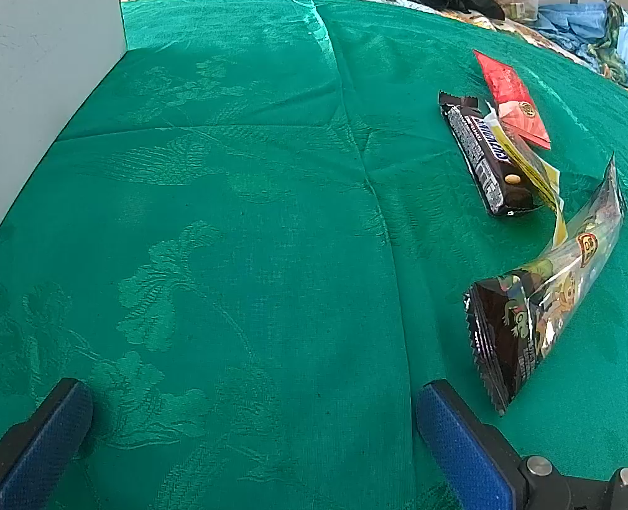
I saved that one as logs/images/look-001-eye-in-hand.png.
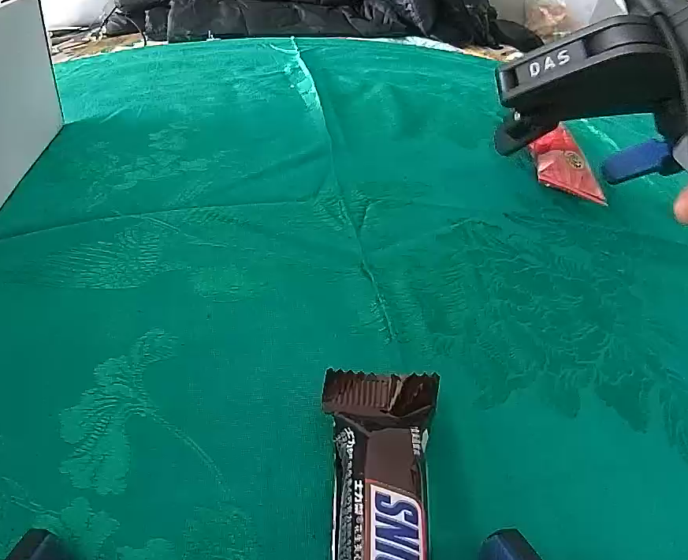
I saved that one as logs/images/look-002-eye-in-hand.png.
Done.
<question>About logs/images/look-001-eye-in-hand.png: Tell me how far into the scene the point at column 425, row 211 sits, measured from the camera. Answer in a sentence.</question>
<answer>The distance between the lens and the point at column 425, row 211 is 17.0cm.</answer>
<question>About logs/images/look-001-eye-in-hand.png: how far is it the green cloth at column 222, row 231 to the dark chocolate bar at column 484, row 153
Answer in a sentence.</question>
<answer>From the green cloth at column 222, row 231 to the dark chocolate bar at column 484, row 153 it is 13.6cm.</answer>
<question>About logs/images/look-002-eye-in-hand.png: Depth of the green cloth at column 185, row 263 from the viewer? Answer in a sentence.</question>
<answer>By my estimate, the green cloth at column 185, row 263 is 17.4cm from the camera.</answer>
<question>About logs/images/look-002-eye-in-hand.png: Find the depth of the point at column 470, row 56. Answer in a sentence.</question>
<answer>The depth of the point at column 470, row 56 is 48.9cm.</answer>
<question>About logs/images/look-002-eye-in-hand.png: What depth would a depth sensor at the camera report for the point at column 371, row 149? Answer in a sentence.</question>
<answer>Seen from the camera, the point at column 371, row 149 lies at a depth of 26.3cm.</answer>
